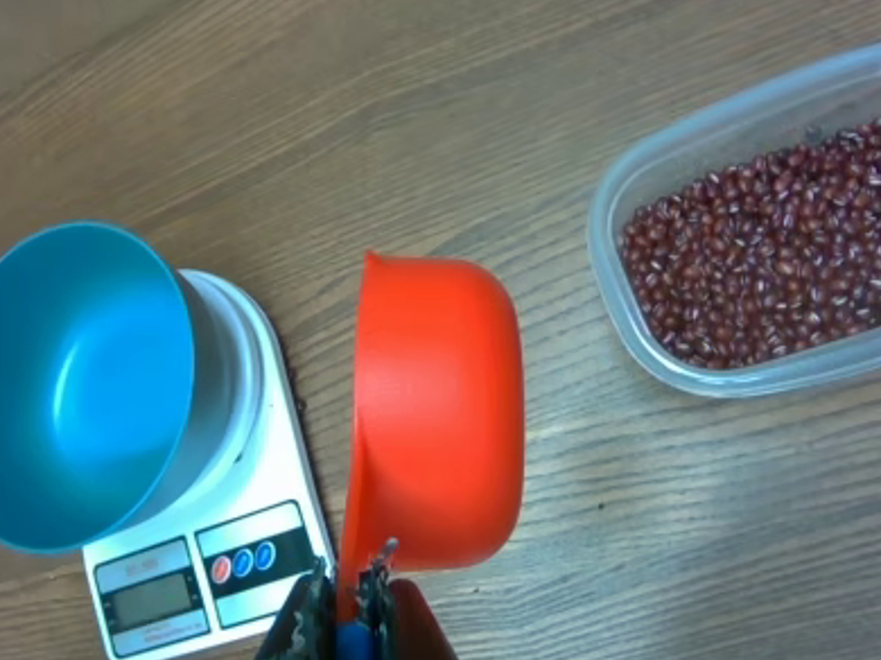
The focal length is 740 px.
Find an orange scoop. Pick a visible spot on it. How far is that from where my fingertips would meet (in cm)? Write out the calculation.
Where the fingertips would meet: at (374, 616), depth ≈ 9.5 cm
Orange scoop: at (434, 493), depth ≈ 10.7 cm
Ahead = object depth − fingertip depth = 10.7 − 9.5 = 1.2 cm
Right of the fingertips ≈ 0.9 cm
Down from the fingertips ≈ -1.3 cm
Total distance = √(ahead² + right² + down²) = √(1.2² + 0.9² + (-1.3)²) = 2.0 cm
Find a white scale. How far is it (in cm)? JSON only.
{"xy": [193, 575], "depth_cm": 41.0}
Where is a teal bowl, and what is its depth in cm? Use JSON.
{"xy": [73, 392], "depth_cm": 43.7}
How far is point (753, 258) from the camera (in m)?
0.313
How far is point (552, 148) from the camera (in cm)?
40.5
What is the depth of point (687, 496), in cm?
34.6
